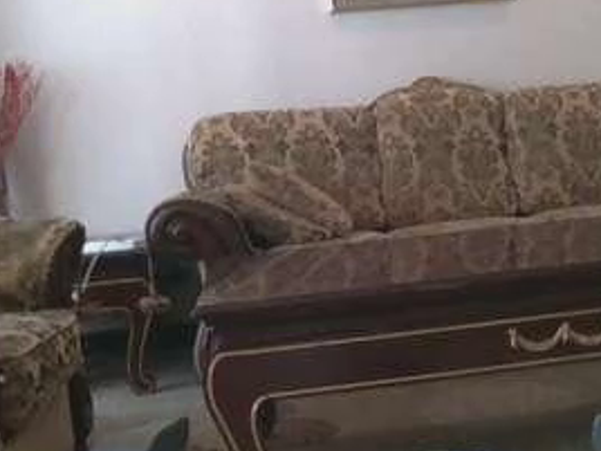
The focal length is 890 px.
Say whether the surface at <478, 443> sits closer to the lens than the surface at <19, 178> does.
Yes
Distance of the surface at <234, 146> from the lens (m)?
Approx. 3.52 m
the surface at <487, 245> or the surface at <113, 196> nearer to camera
The surface at <487, 245>
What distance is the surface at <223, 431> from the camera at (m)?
Approx. 1.75 m
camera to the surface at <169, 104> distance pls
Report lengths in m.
Approx. 3.80 m
